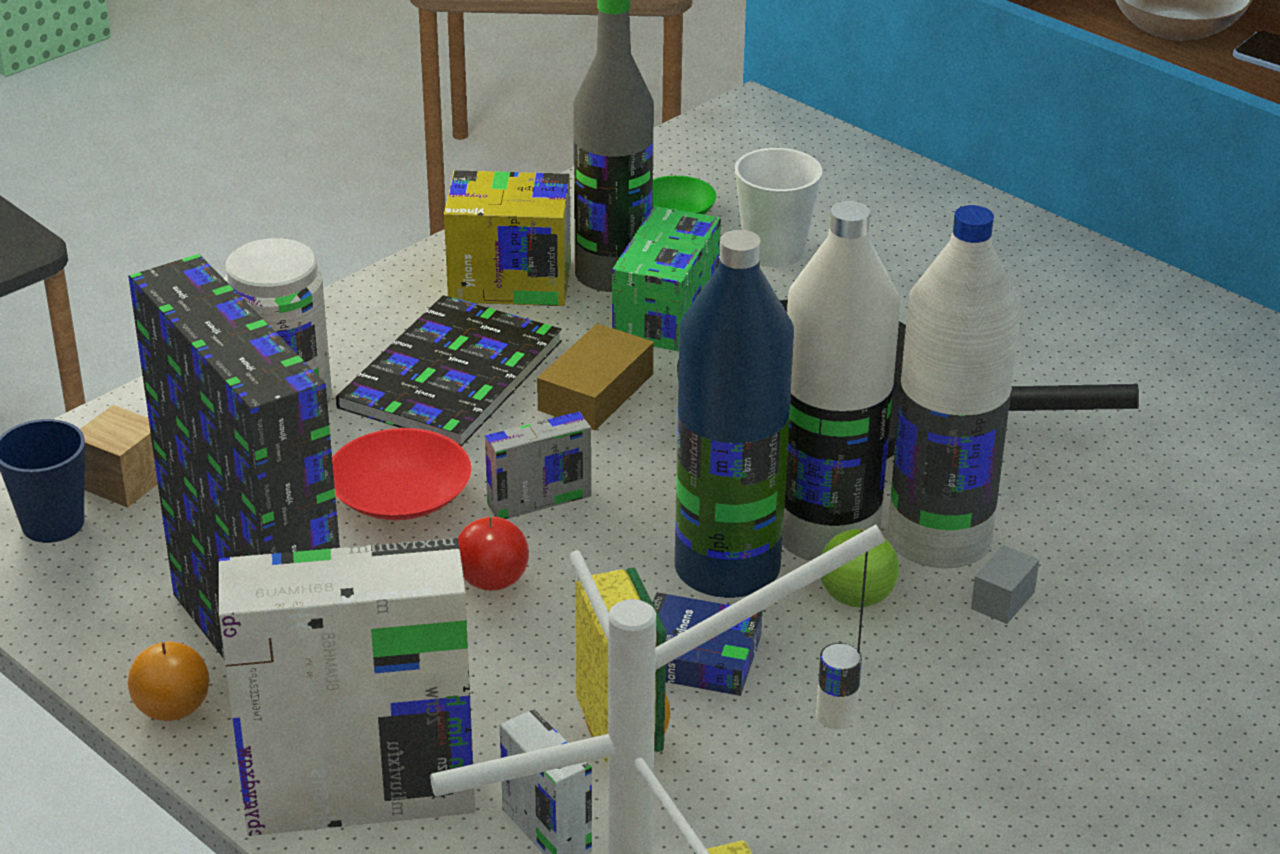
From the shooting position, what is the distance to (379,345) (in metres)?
2.166

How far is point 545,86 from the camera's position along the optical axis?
4.292 metres

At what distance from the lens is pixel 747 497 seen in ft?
5.948

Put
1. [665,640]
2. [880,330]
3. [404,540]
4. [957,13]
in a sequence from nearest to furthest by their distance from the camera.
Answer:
1. [665,640]
2. [880,330]
3. [404,540]
4. [957,13]

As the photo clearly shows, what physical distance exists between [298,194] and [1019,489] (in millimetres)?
2215

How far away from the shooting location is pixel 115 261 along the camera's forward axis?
12.391 feet

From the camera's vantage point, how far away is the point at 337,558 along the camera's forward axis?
157.8 cm

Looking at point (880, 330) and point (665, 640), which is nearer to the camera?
point (665, 640)

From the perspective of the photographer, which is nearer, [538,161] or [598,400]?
[598,400]

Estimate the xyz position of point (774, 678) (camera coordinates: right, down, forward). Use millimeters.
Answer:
(104, 195, 1793)

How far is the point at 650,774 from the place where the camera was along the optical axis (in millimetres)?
1384

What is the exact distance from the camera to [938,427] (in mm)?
1825

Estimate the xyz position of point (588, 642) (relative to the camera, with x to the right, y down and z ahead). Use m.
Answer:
(-0.033, 0.136, 1.461)

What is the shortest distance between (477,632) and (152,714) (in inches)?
10.40

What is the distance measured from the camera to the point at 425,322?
7.128 feet

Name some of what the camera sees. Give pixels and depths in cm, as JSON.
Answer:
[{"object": "block", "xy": [119, 456], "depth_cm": 192.9}, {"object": "box", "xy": [228, 432], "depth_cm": 161.0}]

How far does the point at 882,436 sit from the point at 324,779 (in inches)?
20.96

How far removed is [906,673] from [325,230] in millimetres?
2252
